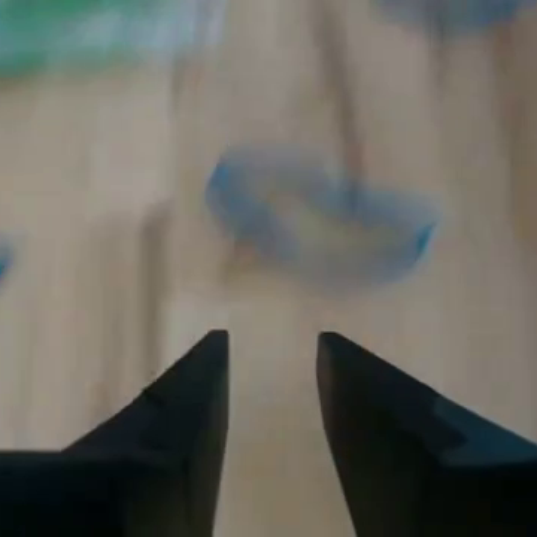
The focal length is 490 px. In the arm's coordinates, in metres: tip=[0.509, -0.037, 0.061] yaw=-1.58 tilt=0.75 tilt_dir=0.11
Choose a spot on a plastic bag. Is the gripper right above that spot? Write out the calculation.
Plastic bag: pixel (5, 38)
Going straight down, the gripper lands at: (281, 389)
Gap right in the picture ≈ -0.113 m
Gap up in the picture ≈ 0.150 m
Picture right, in the arm's axes = (cos(yaw), sin(yaw)) = (cos(-1.58), sin(-1.58)) = (-0.009, -1.000)
Picture up, in the arm's axes = (-sin(yaw), cos(yaw)) = (1.000, -0.009)
Move = gap right × picture right + gap up × picture up = -0.113 × (-0.009, -1.000) + 0.150 × (1.000, -0.009) = (0.151, 0.112) m
Goal = tip + move = (0.509, -0.037) + (0.151, 0.112) = (0.660, 0.075) m
Distance to move = √(0.151² + 0.112²) = 0.188 m
Lined up (within 0.02 m)? 0.188 ≥ 0.02, so no
